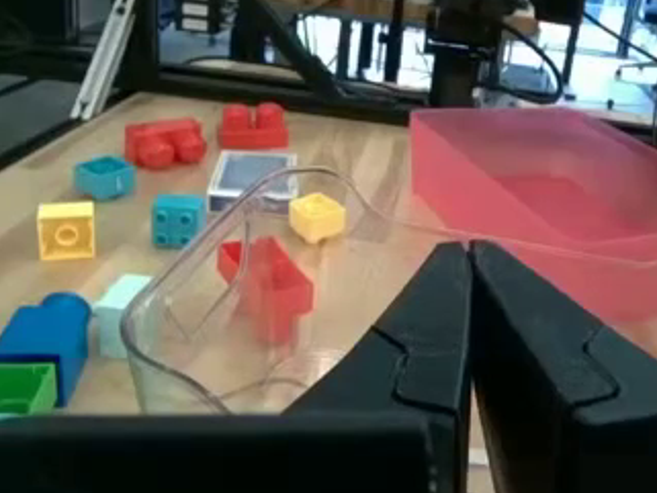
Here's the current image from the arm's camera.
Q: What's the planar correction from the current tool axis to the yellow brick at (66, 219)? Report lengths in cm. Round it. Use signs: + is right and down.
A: [-23, 12]
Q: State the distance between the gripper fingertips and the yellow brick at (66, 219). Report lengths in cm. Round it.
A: 39
